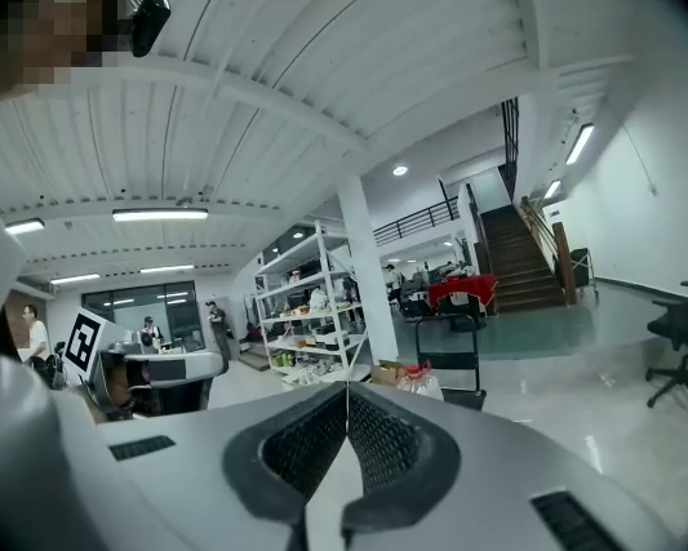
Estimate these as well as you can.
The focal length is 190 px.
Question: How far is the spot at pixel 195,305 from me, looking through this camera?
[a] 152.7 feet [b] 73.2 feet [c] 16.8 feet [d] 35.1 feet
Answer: c

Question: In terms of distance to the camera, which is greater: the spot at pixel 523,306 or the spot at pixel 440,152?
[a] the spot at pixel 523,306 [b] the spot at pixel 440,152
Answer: b

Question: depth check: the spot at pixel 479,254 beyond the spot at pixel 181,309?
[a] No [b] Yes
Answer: a

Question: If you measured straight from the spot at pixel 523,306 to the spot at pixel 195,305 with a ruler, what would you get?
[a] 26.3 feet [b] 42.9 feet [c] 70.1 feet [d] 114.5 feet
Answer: a

